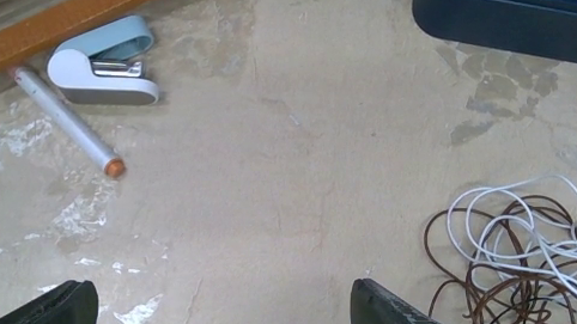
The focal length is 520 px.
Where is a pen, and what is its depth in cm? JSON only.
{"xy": [30, 83], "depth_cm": 32.5}
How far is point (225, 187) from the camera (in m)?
0.331
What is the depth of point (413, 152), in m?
0.342
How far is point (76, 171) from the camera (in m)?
0.328
